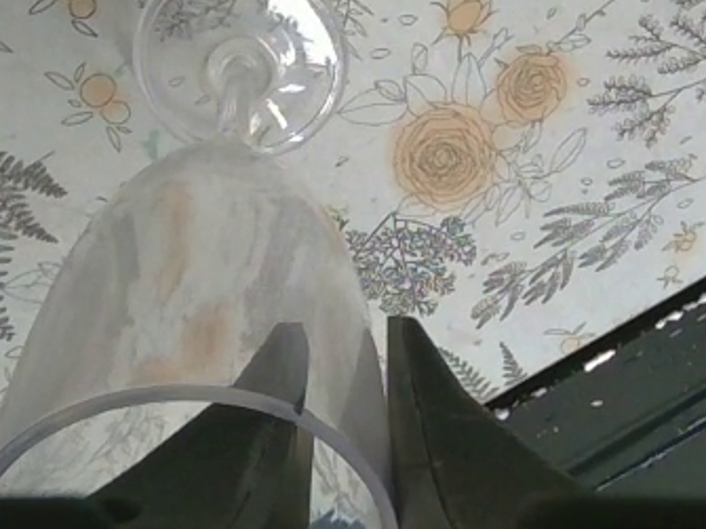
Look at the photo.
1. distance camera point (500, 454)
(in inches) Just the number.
3.5
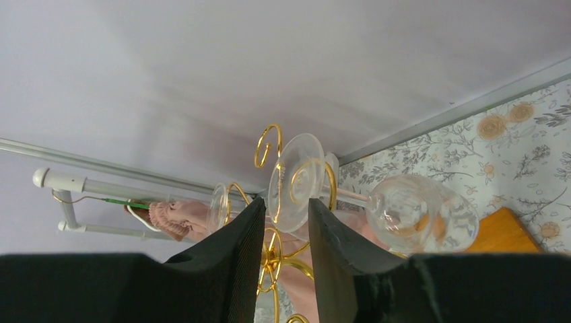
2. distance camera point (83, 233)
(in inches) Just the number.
33.5
